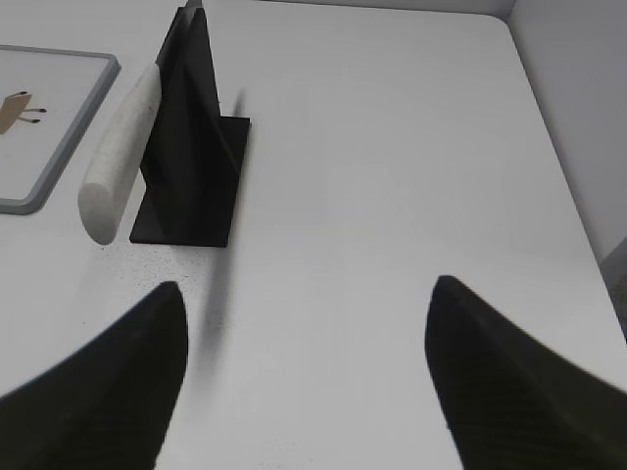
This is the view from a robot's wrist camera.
Looking at the spot at pixel column 488, row 36 and the spot at pixel column 50, row 325, what sits nearer the lens is the spot at pixel column 50, row 325.
In the depth comparison of the spot at pixel column 47, row 305 and the spot at pixel column 31, row 172, the closer one is the spot at pixel column 47, row 305.
The straight-line distance between the spot at pixel column 47, row 305 and the spot at pixel column 31, row 172 is 13.8 cm.
The spot at pixel column 277, row 113 sits 49.6 cm from the camera.
The camera depth at the spot at pixel column 330, row 454 is 30.2 cm.
distance from the spot at pixel column 277, row 113 to the spot at pixel column 330, row 454 is roughly 32.5 cm
